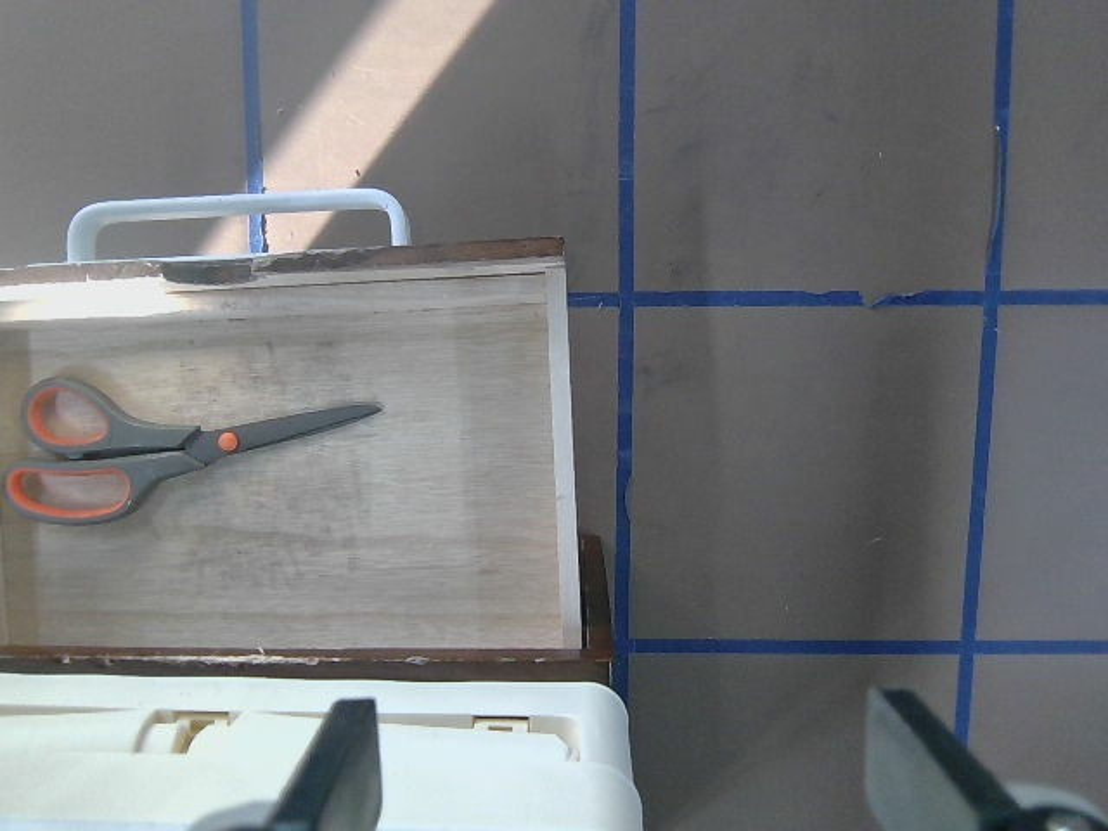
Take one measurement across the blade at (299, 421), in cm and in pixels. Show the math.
Actual size: about 9.5 cm
Edges: (188, 452), (365, 403)
Size in pixels = sqrt((365 - 188)^2 + (452 - 403)^2) = 184 px
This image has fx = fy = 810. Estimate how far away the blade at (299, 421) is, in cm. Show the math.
Depth = focal length * actual size / size in pixels = 810 * 9.5 / 184 = 41.8 cm
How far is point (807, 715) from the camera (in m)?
0.559
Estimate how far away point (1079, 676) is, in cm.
55.0
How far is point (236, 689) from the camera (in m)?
0.332
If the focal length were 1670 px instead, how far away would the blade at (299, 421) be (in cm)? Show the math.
Depth = focal length * actual size / size in pixels = 1670 * 9.5 / 184 = 86.2 cm
